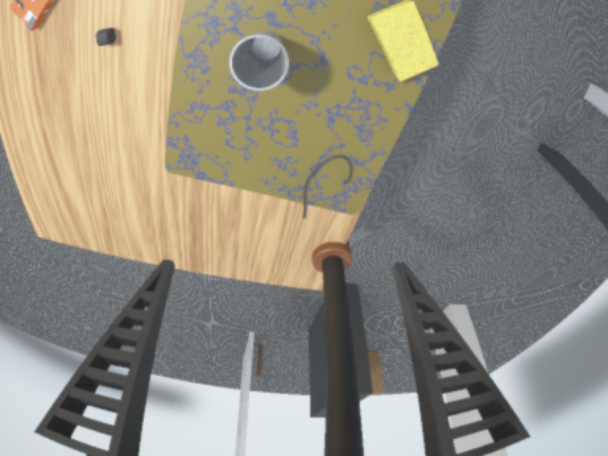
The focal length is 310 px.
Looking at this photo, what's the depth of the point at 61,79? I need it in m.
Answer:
Somewhere near 0.374 metres.
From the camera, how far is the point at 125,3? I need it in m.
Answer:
Close to 0.310 metres.
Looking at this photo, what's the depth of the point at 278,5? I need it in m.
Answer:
Maybe 0.341 metres.
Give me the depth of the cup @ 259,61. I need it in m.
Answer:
Close to 0.382 metres.
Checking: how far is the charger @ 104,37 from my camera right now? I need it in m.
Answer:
It's about 0.320 metres away.
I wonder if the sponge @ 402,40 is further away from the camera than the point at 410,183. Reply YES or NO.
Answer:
NO.
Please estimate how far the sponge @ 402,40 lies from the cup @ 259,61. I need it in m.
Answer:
Roughly 0.203 metres.
